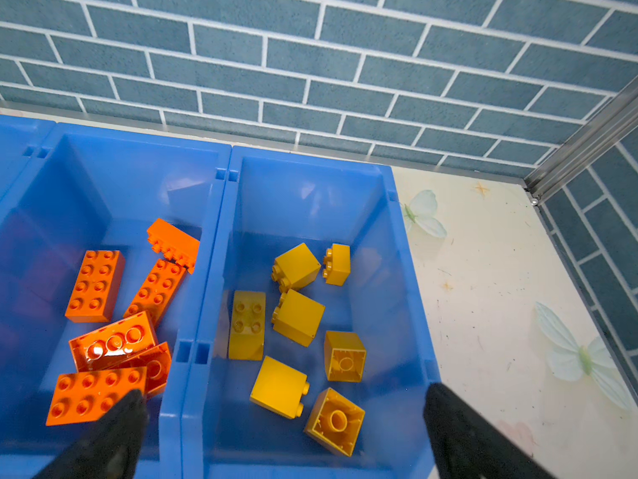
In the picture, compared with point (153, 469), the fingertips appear higher.
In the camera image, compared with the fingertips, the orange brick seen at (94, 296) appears higher.
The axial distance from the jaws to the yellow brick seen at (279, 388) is 4 inches.
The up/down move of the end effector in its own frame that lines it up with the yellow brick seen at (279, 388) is 5 inches down.
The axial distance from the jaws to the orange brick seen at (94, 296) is 6 inches.
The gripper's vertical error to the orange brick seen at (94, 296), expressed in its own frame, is 3 inches down.
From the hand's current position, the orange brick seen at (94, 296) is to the left.
